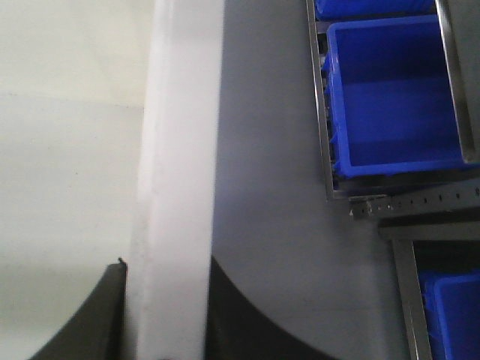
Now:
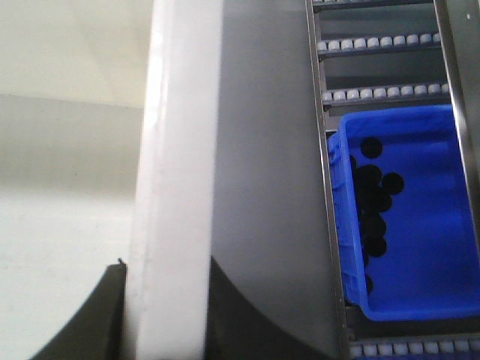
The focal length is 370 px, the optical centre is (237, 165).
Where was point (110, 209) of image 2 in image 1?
[109, 207]
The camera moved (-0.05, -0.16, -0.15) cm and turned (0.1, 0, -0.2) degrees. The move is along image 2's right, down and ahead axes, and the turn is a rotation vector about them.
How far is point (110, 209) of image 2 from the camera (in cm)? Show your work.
Same point in image 1: (109, 207)
Lens distortion: small
Corrected for the turn = (109, 207) rotated by (-0.1, 0, 0.2) degrees = (109, 207)
Parallax in y = 207 - 209 = -2 px, too small to triangulate
Depth by eye ≈ 31.3 cm
